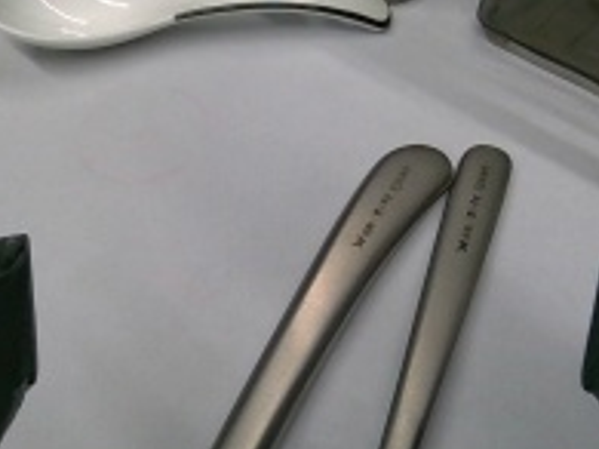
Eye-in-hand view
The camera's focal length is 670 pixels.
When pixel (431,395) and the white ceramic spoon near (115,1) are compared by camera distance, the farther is the white ceramic spoon near (115,1).
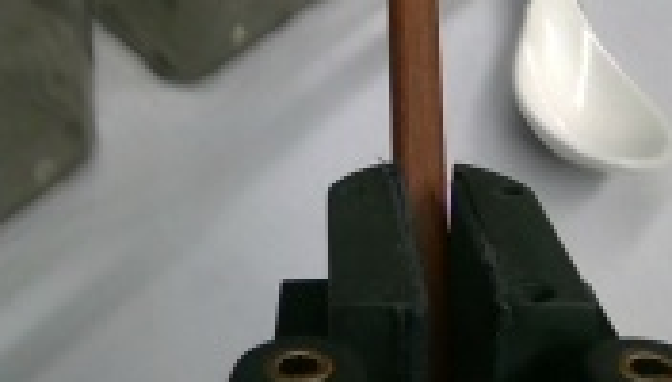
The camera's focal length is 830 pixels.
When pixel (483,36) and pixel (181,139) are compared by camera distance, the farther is pixel (483,36).
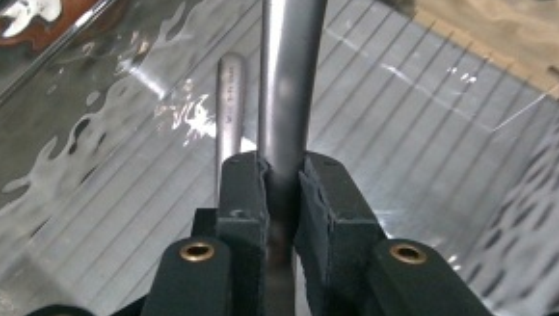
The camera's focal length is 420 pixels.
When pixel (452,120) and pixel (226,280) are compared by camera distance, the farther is pixel (452,120).
